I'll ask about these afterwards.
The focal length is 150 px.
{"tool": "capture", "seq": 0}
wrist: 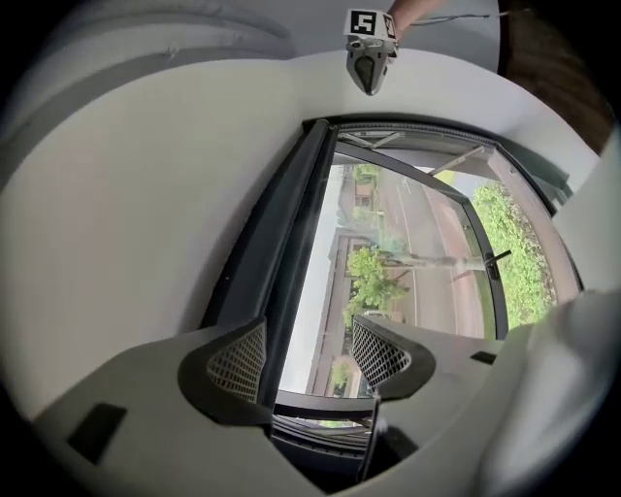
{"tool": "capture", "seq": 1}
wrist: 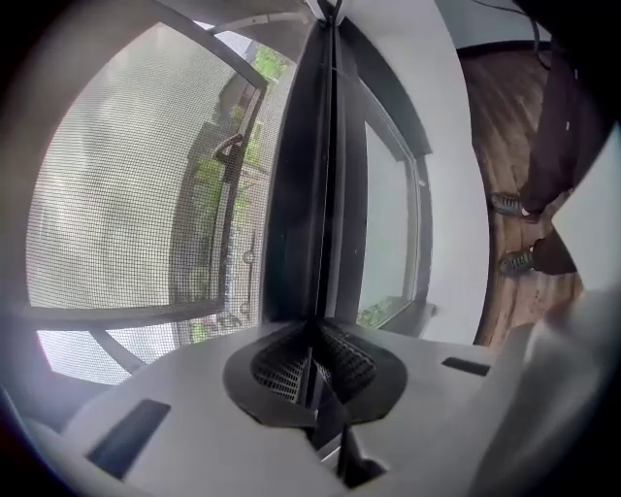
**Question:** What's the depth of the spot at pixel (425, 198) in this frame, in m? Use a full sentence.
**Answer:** Judging by eye, the spot at pixel (425, 198) is 0.669 m from the camera.

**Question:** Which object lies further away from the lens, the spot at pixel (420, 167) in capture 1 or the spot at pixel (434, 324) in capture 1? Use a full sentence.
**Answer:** Between the spot at pixel (420, 167) in capture 1 and the spot at pixel (434, 324) in capture 1, the object deeper in the scene is the spot at pixel (420, 167) in capture 1.

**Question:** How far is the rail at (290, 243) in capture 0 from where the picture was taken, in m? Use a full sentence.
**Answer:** Looking through the camera, the rail at (290, 243) in capture 0 is about 0.221 m away.

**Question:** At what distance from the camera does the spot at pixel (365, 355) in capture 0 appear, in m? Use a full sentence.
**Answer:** The image puts the spot at pixel (365, 355) in capture 0 at a depth of 0.072 m.

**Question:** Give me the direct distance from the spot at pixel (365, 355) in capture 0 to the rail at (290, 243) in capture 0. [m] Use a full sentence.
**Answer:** From the spot at pixel (365, 355) in capture 0 to the rail at (290, 243) in capture 0 it is 0.176 m.

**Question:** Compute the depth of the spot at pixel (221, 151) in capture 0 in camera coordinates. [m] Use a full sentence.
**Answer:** The spot at pixel (221, 151) in capture 0 appears at a camera distance of 0.186 m.

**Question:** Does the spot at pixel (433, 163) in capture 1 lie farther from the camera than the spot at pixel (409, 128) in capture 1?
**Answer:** yes

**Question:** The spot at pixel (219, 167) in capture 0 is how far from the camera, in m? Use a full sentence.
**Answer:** Seen from the camera, the spot at pixel (219, 167) in capture 0 lies at a depth of 0.190 m.

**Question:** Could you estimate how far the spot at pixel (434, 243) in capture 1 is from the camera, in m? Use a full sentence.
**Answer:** The camera sees the spot at pixel (434, 243) in capture 1 at a depth of 0.622 m.

